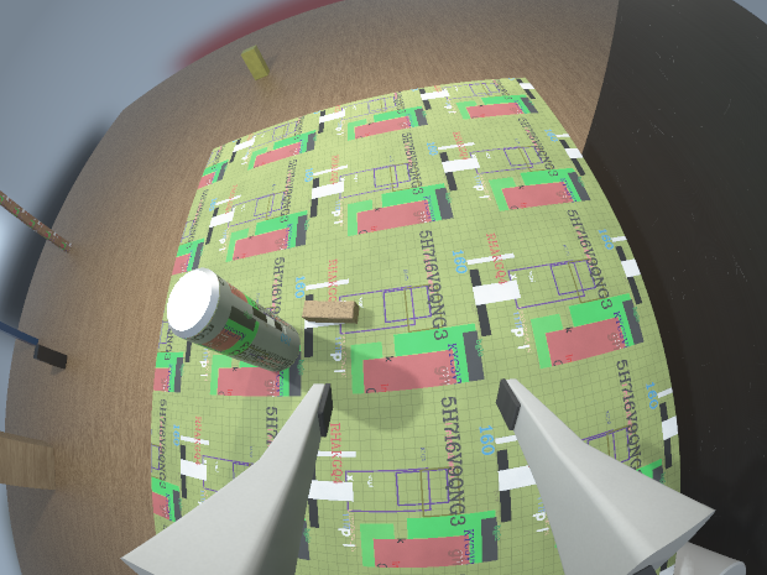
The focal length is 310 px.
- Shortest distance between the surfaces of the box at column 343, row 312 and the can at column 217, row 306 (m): 0.015
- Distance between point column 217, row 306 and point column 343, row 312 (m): 0.126
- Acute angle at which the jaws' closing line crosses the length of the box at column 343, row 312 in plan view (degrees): 5
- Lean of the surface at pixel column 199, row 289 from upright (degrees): 90
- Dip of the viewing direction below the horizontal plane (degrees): 64
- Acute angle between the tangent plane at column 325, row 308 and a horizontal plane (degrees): 1
